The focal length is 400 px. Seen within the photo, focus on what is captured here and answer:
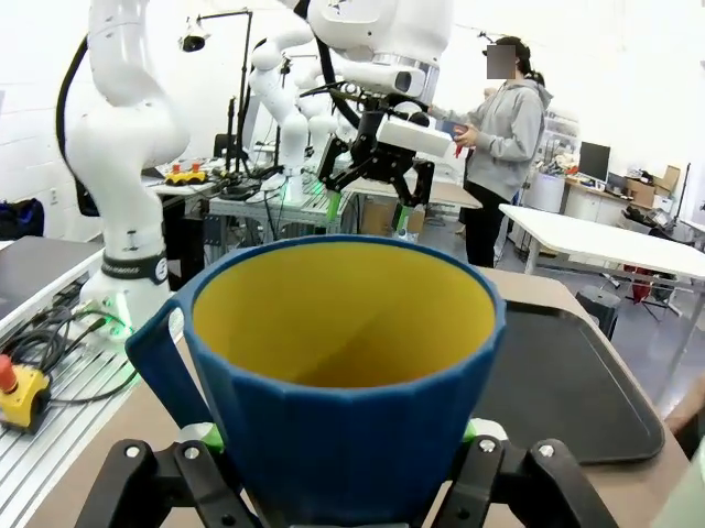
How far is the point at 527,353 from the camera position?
19.19 inches

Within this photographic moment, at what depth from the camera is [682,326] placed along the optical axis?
2610 mm

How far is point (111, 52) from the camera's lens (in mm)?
477

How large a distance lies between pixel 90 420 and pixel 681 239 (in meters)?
3.999

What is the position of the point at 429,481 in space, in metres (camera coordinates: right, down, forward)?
(0.017, 0.047, 0.082)

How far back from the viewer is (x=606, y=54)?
337.2 cm

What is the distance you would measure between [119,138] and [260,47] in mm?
1192

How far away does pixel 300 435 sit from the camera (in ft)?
0.212

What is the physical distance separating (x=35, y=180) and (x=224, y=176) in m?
1.736

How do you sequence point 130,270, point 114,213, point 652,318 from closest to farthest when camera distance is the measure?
point 114,213, point 130,270, point 652,318

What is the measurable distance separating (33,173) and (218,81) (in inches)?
82.37

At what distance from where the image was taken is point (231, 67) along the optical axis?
3.591 m

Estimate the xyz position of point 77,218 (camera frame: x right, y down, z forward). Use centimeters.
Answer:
(-231.3, -47.6, 274.5)

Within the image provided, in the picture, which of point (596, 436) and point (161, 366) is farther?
point (596, 436)

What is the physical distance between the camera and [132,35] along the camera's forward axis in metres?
0.485

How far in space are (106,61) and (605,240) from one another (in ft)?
5.041

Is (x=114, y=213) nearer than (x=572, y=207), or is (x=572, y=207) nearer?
(x=114, y=213)

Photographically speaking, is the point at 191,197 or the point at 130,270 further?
the point at 191,197

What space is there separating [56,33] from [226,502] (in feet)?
11.615

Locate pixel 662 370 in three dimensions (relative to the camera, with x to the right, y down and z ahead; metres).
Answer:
(2.042, 0.630, 2.007)

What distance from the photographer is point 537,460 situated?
83 mm

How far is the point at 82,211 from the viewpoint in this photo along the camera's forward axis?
2092 millimetres

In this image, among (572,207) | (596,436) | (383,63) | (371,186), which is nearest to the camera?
(596,436)
